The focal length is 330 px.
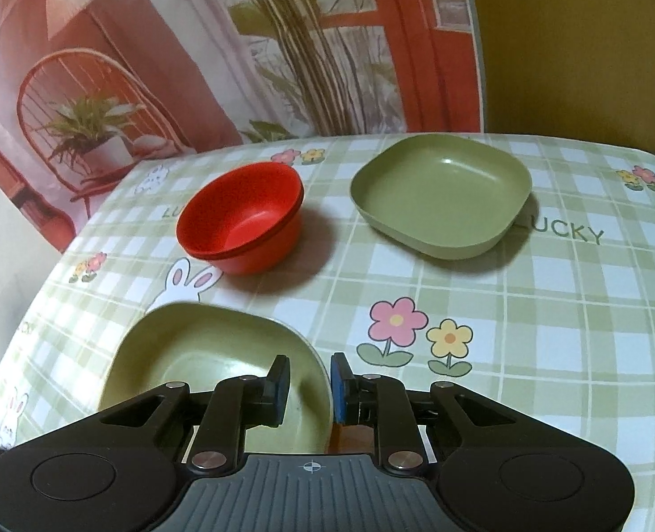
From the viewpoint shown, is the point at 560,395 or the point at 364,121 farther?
the point at 364,121

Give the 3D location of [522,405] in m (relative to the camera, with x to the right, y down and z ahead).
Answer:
(0.121, 0.083, 0.168)

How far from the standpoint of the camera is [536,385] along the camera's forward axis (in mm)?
173

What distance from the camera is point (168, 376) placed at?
188 mm

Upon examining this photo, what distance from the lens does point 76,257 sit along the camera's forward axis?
43.0 cm

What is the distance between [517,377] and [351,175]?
0.851 ft

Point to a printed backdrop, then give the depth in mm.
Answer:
[189,61], 408 mm

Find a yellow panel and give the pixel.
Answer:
[568, 52]

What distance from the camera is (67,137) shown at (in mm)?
535

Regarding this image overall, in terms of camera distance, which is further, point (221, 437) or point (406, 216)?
point (406, 216)

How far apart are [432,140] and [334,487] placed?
33.4 cm

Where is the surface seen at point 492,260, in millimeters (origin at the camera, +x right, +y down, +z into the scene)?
(129, -6, 240)

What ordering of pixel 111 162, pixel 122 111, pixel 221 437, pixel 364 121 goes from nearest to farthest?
1. pixel 221 437
2. pixel 364 121
3. pixel 122 111
4. pixel 111 162

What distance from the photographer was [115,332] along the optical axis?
298mm

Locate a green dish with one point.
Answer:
(442,195)

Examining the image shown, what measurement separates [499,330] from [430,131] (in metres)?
0.313

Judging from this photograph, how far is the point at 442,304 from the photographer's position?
23.0 cm

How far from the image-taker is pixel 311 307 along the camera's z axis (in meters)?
0.259

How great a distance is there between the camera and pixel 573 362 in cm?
17.2

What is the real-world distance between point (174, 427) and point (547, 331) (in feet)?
0.741
